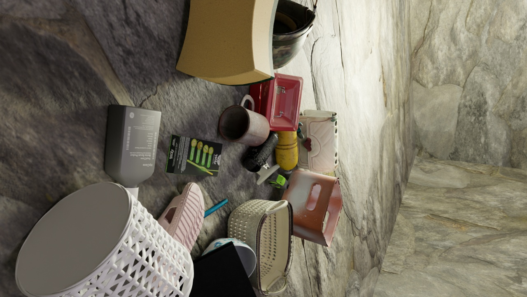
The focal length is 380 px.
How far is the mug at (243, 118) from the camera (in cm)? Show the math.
Endpoints: (230, 106), (257, 145)
Real span ≈ 12.1 cm
Span in the image = √((257 − 230)² + (145 − 106)²) = 47 px
Distance from the camera = focal length × real span ÷ span in the image = 380 × 12.1 ÷ 47 = 97.8 cm
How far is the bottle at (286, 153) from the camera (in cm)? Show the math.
Endpoints: (286, 131), (286, 170)
Real span ≈ 12.2 cm
Span in the image = 170 − 131 = 39 px
Distance from the camera = focal length × real span ÷ span in the image = 380 × 12.2 ÷ 39 = 118.9 cm
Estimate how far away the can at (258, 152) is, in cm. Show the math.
Endpoints: (273, 131), (249, 171)
Real span ≈ 12.9 cm
Span in the image = √((273 − 249)² + (171 − 131)²) = 47 px
Distance from the camera = focal length × real span ÷ span in the image = 380 × 12.9 ÷ 47 = 104.3 cm
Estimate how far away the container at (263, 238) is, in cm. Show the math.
Endpoints: (259, 199), (260, 294)
Real span ≈ 25.9 cm
Span in the image = √((260 − 259)² + (294 − 199)²) = 95 px
Distance from the camera = focal length × real span ÷ span in the image = 380 × 25.9 ÷ 95 = 103.6 cm
